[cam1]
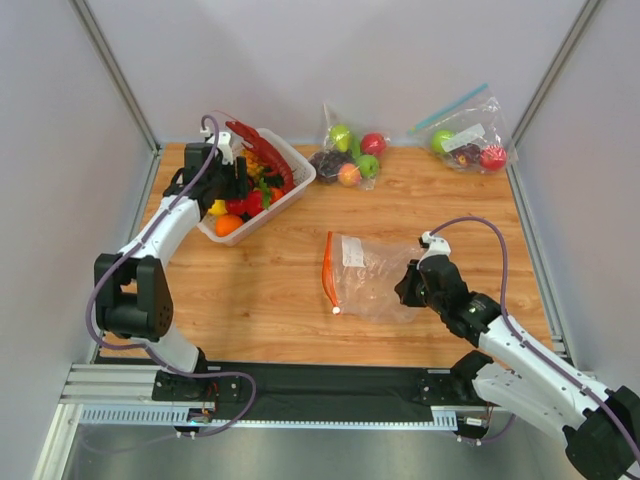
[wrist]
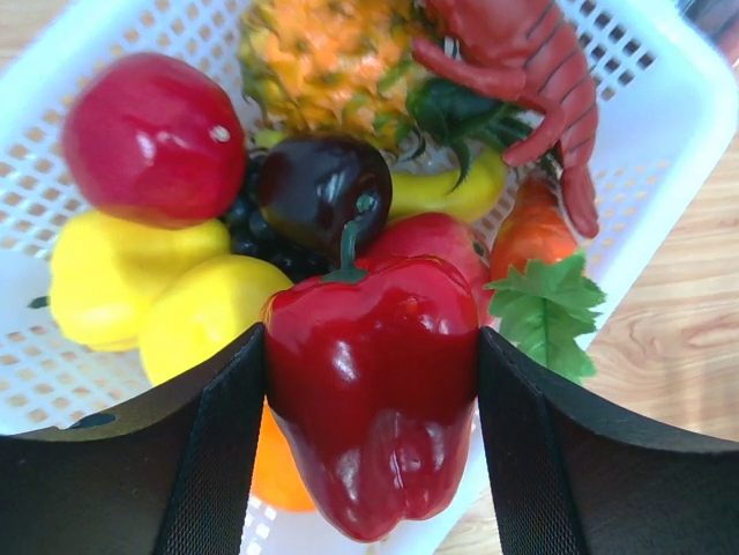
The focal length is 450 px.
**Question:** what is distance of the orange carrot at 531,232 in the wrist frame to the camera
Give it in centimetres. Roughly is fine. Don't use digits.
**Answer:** twenty-one centimetres

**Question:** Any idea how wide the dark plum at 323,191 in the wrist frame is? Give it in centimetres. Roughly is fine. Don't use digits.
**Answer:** six centimetres

